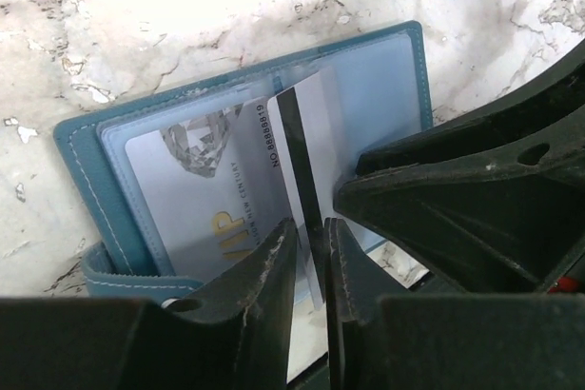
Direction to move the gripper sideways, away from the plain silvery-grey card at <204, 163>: right.
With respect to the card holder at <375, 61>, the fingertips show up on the left side of the frame.
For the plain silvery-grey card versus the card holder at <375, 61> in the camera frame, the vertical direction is down.
